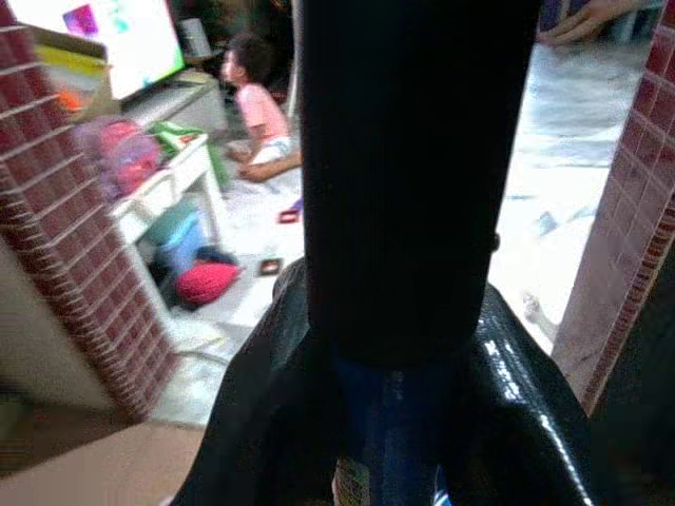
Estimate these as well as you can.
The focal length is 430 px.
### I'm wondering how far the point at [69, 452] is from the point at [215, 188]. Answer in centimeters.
around 72.4 centimeters

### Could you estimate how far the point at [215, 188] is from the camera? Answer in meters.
around 1.245 meters

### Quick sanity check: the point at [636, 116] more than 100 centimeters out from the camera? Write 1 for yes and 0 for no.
0

